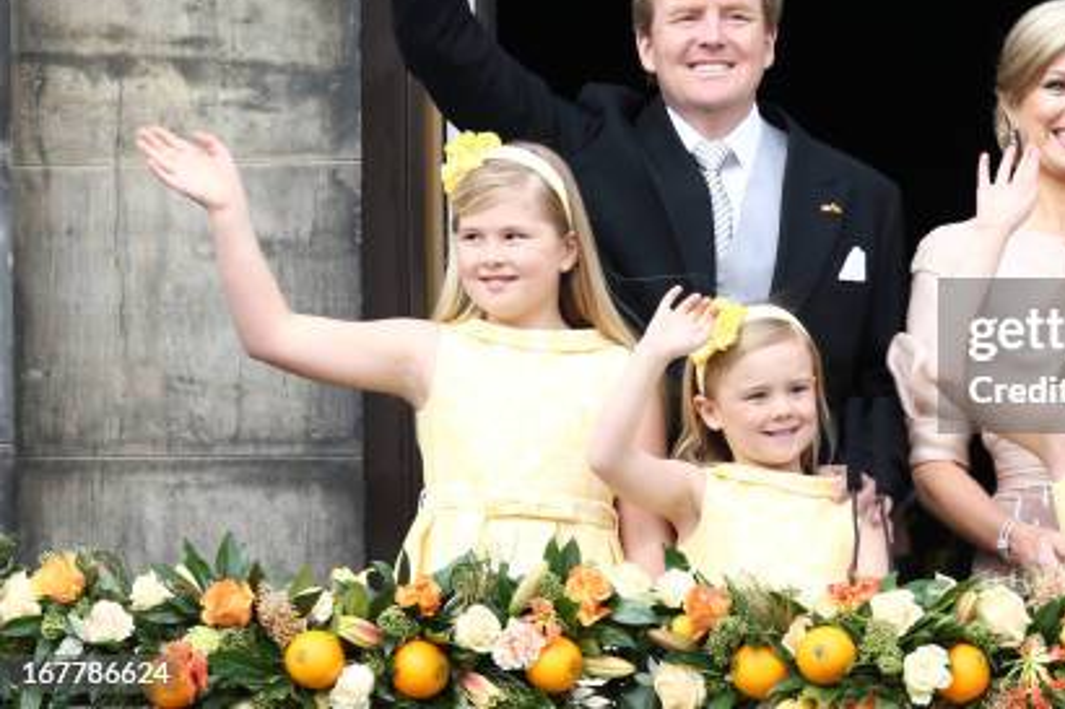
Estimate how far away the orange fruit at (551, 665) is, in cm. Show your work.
Opposite edges: (575, 643), (542, 691)
Real size ≈ 9.4 cm
Apparent size = sqrt((575 - 542)^2 + (691 - 643)^2) = 58 px
Focal length ≈ 7020 px
Distance from the camera = focal length * real size / apparent size = 7020 * 9.4 / 58 = 1137.7 cm
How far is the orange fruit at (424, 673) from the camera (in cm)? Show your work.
Opposite edges: (420, 639), (420, 700)
Real size ≈ 9.9 cm
Apparent size = 700 - 639 = 61 px
Distance from the camera = focal length * real size / apparent size = 7020 * 9.9 / 61 = 1139.3 cm
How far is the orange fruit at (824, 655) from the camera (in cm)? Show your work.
Opposite edges: (793, 653), (857, 653)
Real size ≈ 10.2 cm
Apparent size = 857 - 793 = 64 px
Distance from the camera = focal length * real size / apparent size = 7020 * 10.2 / 64 = 1118.8 cm
